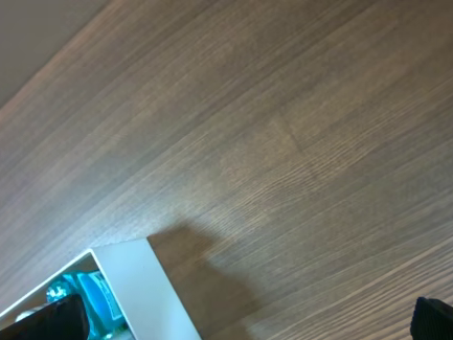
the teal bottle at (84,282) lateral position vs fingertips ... left by 18.1 cm
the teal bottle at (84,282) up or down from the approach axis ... down
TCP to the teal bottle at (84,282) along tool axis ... 20.2 cm
